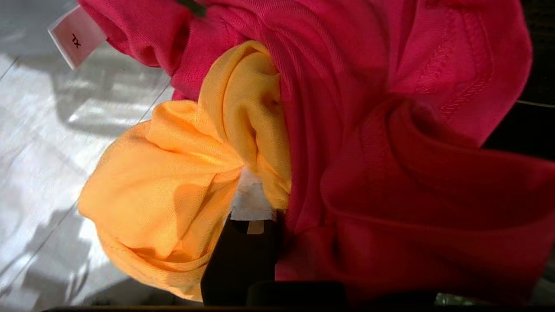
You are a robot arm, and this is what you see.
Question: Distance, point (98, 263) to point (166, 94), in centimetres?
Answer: 41.5 centimetres.

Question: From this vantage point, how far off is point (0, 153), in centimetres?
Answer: 62.2 centimetres.

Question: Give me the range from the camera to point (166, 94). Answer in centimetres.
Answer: 64.6 centimetres.

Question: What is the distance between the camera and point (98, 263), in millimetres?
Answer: 629 millimetres.

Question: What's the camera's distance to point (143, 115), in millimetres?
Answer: 642 millimetres.

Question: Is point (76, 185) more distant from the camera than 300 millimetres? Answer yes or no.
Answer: Yes.

